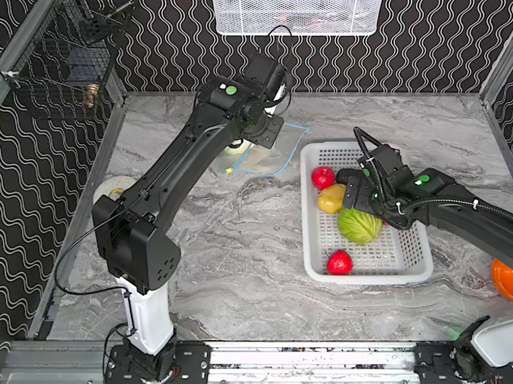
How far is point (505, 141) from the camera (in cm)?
118.0
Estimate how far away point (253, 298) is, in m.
0.849
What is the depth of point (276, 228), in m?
0.943
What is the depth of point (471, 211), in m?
0.539
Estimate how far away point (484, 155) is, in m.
1.088
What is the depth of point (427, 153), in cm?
109.1
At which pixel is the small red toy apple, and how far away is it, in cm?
(323, 177), 97.1 cm
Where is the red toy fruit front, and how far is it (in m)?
(339, 262), 0.831 m
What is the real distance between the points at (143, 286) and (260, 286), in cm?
40.9
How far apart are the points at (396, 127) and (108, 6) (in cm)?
87.2
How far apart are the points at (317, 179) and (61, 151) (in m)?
0.641
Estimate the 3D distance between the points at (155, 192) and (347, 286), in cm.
55.2
